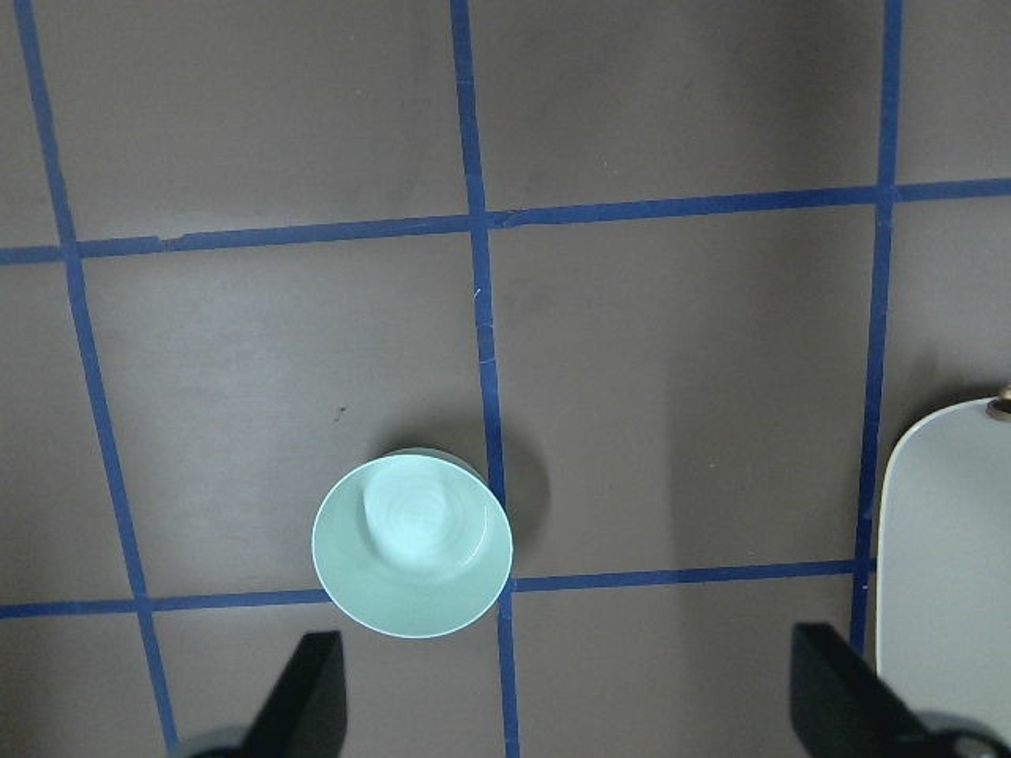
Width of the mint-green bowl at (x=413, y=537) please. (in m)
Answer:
0.117 m wide.
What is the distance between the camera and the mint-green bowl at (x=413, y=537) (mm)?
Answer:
Somewhere near 477 mm.
